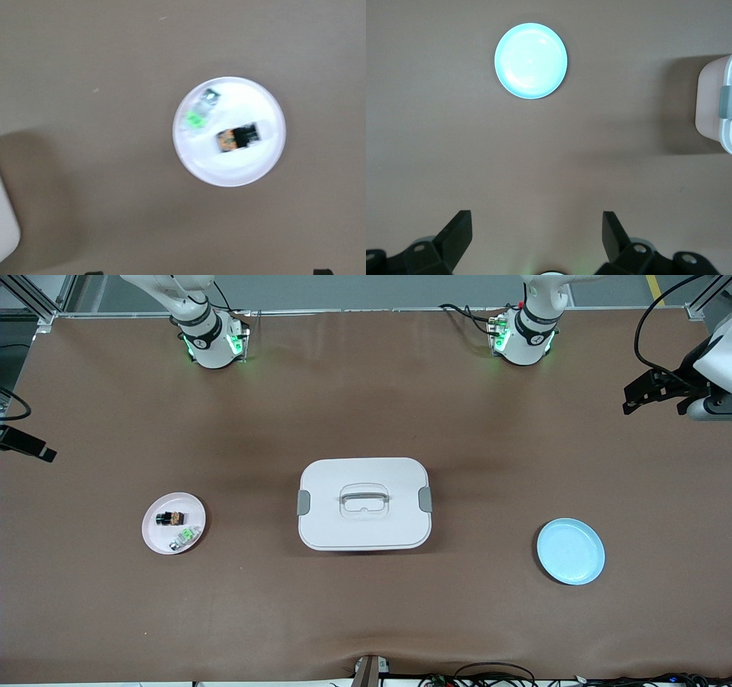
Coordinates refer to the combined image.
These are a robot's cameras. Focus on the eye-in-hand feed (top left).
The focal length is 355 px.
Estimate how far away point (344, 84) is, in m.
0.590
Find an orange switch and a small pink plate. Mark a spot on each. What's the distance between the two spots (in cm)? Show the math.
Orange switch: pixel (237, 136), depth: about 60.3 cm
Small pink plate: pixel (211, 174), depth: about 61.4 cm
Difference across the image: about 7.9 cm
Depth difference = 61.4 - 60.3 = 1.1 cm
Distance = sqrt(difference across the image^2 + depth difference^2) = sqrt(7.9^2 + 1.1^2) = 8.0 cm
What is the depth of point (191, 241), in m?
0.642
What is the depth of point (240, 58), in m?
0.590
